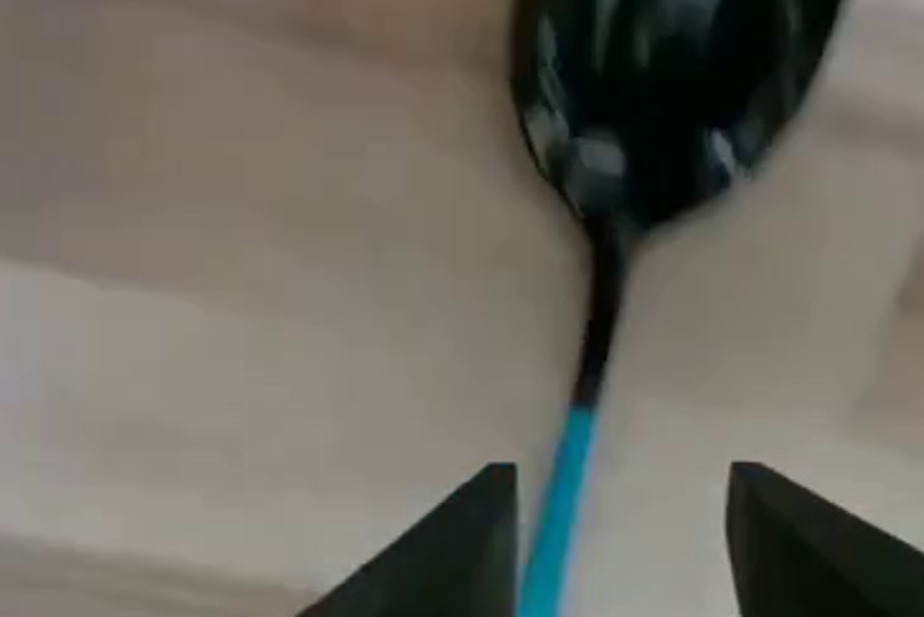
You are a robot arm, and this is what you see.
Determine the lateral and vertical displacement of the end effector required to align it with the dark spoon at (679, 3) in the end effector's frame.
Answer: 0.2 centimeters to the right and 6.1 centimeters up.
